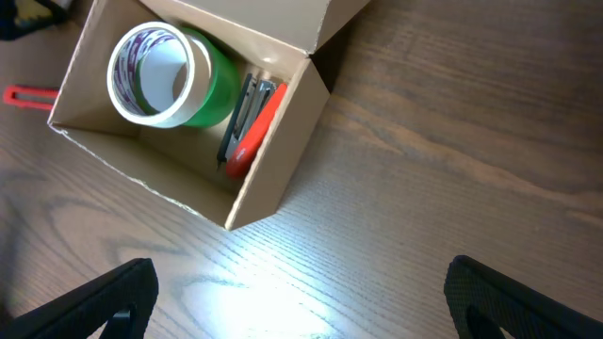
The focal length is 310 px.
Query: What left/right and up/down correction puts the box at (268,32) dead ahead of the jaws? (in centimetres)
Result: Left by 2.1 cm, then up by 6.9 cm.
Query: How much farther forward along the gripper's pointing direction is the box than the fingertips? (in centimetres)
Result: 15.6 cm.
